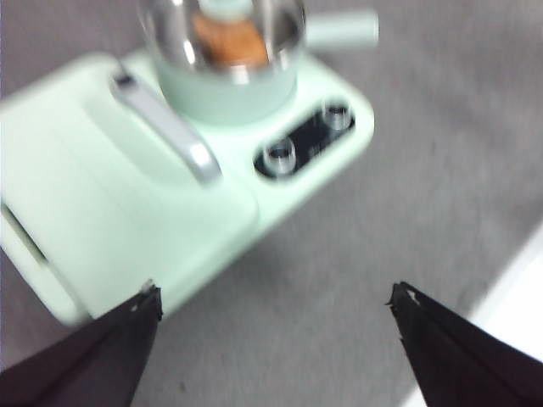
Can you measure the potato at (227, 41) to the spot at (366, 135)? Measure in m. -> 0.173 m
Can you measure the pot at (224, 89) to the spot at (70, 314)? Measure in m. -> 0.226 m
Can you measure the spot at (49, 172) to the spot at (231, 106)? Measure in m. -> 0.173 m
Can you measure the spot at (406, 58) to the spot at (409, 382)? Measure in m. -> 0.419 m
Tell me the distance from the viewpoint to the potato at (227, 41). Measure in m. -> 0.373 m
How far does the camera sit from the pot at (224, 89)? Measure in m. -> 0.346 m
